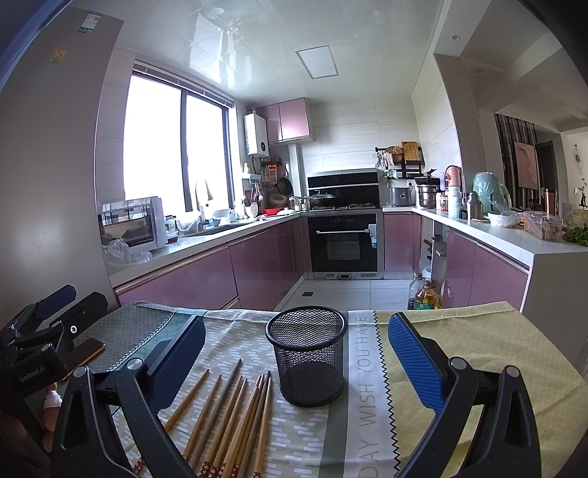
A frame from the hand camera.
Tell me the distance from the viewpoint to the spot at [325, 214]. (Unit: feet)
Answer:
8 ft
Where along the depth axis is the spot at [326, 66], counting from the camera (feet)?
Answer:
5 ft
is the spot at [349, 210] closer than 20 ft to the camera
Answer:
Yes
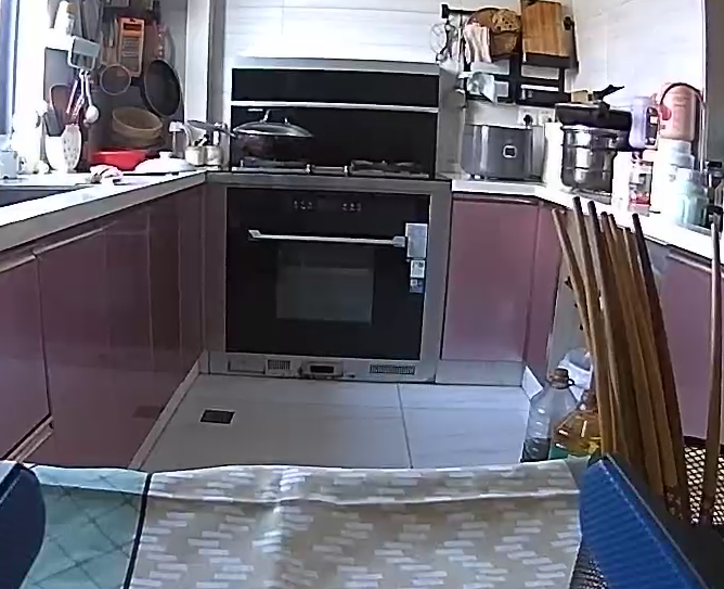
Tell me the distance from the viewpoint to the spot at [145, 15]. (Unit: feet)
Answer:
9 ft
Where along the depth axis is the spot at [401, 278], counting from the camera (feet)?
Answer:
8 ft
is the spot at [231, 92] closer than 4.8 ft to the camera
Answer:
No
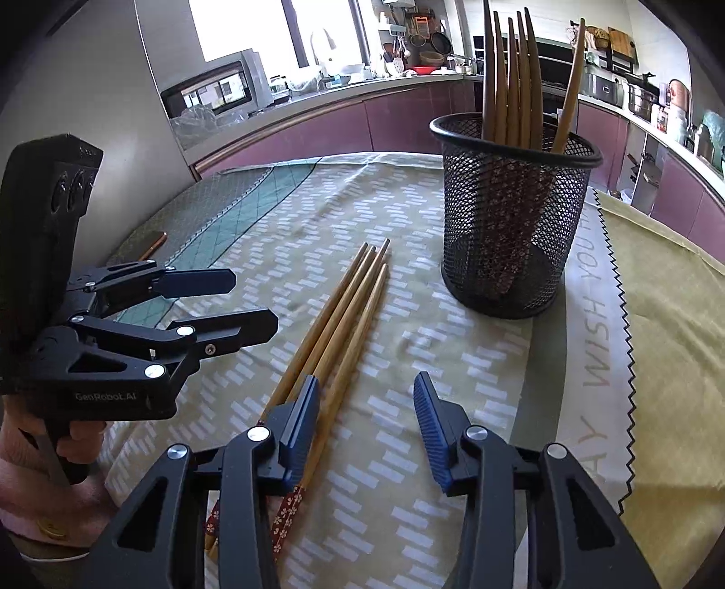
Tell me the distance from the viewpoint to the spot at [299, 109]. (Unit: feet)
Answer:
2 ft
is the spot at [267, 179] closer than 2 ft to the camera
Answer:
Yes
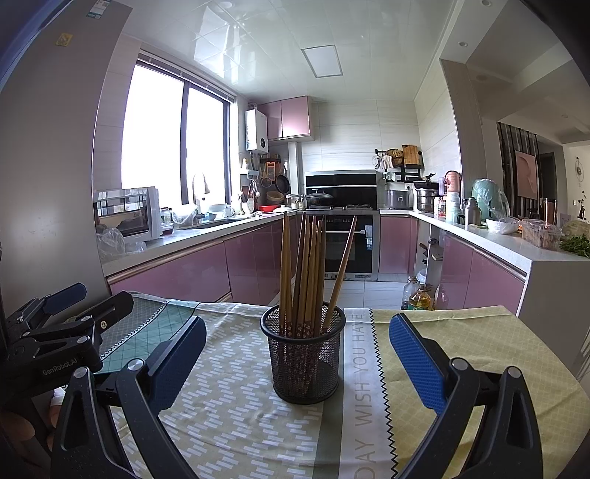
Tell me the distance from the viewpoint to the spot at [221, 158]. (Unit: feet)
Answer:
7 ft
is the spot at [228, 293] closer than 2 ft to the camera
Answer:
No
